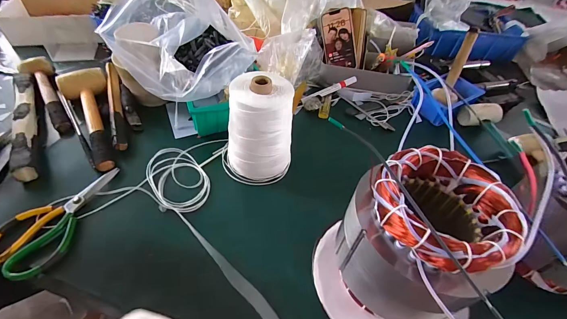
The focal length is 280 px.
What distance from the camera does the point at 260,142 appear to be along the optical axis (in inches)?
17.24

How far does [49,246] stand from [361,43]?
736mm

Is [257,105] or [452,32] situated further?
[452,32]

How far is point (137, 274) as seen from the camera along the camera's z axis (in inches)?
15.12

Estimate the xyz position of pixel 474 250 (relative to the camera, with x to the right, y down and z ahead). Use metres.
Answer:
(0.157, 0.075, 0.240)

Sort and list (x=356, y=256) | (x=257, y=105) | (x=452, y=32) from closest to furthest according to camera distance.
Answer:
1. (x=356, y=256)
2. (x=257, y=105)
3. (x=452, y=32)

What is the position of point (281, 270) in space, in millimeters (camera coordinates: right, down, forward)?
(-3, 154, 396)

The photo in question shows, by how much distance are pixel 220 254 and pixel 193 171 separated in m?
0.165

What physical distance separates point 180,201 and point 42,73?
498mm

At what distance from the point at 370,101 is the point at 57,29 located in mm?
868

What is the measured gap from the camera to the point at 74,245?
0.404 metres

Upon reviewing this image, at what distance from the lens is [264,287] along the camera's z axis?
380 mm

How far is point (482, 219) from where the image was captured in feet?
0.979

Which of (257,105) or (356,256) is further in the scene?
(257,105)

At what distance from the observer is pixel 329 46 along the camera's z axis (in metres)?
0.703

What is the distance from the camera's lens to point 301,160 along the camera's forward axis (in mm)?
613

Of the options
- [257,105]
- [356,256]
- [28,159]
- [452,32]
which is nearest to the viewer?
[356,256]

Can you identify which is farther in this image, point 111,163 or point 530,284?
point 111,163

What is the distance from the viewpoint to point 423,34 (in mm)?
879

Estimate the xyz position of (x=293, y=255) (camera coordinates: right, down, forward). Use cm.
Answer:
(1.3, 13.8, 41.2)

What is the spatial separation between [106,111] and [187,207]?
294 mm

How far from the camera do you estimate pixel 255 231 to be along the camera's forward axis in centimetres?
44.8

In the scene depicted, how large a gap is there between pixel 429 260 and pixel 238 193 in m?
0.319
